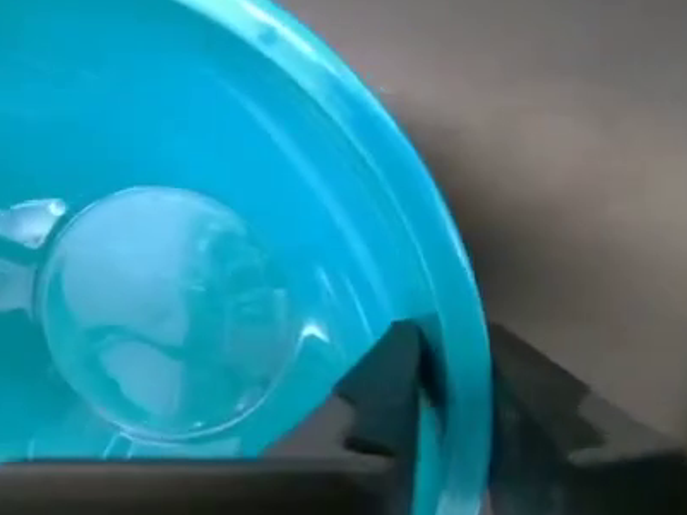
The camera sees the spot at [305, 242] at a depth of 4.9 inches.
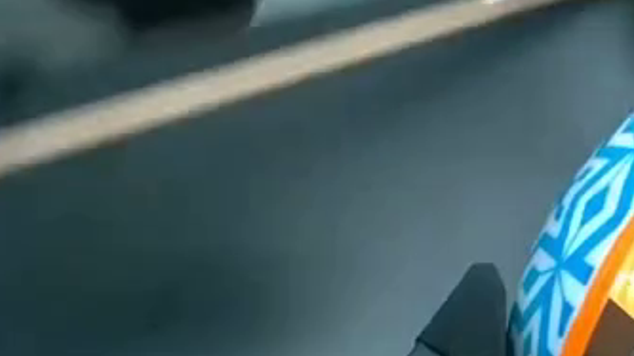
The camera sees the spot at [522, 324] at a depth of 3.1 inches.
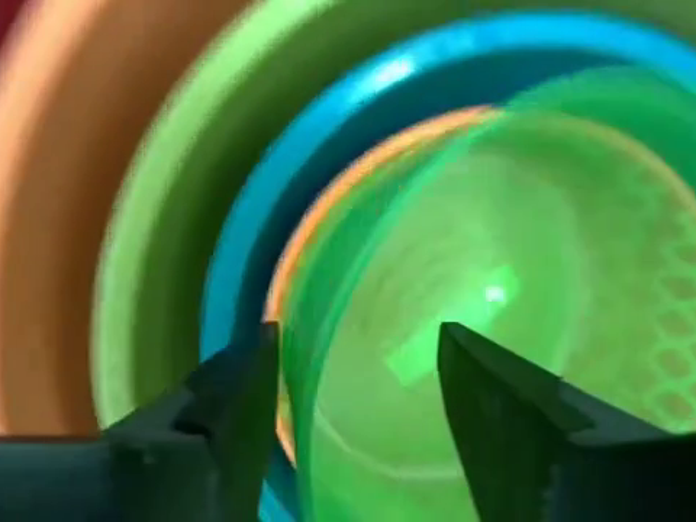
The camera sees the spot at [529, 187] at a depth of 5.4 inches.
